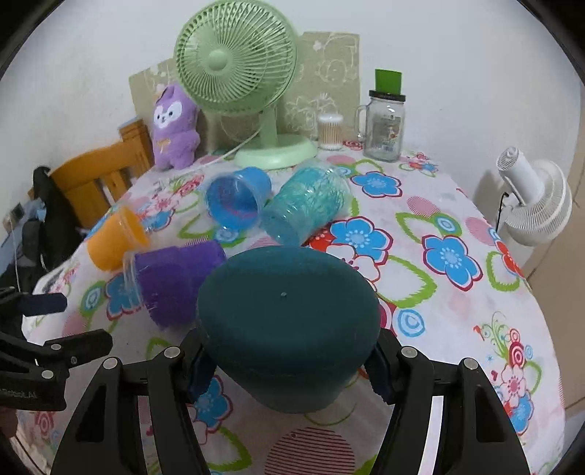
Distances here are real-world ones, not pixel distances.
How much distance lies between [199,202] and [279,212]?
0.186 metres

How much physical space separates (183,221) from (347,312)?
0.292 metres

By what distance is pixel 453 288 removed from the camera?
18.0 cm

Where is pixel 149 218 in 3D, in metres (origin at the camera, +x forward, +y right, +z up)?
(0.315, -0.233, 0.052)

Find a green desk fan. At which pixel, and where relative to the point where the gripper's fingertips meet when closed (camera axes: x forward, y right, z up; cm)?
(238, 91), offset (13.7, -7.9, 27.0)

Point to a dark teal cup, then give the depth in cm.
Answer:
(289,322), 6.3 cm

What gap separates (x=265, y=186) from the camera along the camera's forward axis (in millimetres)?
262

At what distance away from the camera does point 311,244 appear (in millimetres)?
240

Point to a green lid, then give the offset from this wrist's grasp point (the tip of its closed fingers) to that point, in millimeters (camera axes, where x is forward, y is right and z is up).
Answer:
(388,82), offset (164, 175, 340)

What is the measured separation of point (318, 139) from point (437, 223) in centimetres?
32.6

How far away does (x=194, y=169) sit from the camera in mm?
434

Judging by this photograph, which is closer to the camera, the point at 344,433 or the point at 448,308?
the point at 344,433

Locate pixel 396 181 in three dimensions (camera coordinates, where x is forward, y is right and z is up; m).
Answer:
(0.336, 0.177, 0.115)

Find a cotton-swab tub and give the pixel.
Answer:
(329,132)

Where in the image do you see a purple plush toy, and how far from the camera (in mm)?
(176, 128), 403 mm

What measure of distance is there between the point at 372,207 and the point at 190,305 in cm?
24.4

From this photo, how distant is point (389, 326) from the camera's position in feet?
0.534

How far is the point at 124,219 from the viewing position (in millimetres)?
215

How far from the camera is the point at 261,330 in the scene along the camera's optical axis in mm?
62

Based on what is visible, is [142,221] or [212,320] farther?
[142,221]

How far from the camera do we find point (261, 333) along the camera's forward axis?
61 millimetres

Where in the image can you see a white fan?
[534,205]

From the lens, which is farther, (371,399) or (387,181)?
(387,181)
